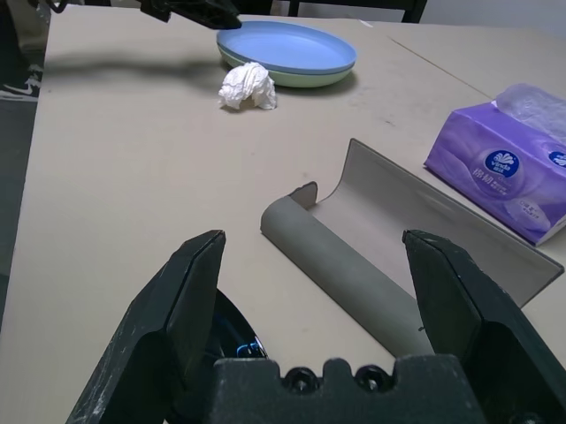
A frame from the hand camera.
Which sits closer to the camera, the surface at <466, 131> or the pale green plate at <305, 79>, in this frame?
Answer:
surface at <466, 131>
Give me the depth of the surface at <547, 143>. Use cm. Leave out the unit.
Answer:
27.3
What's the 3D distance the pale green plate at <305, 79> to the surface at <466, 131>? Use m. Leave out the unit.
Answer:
0.194
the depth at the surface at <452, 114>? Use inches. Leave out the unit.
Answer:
11.9
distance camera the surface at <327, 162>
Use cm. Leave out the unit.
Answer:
32.3
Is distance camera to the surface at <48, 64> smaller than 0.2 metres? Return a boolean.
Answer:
False
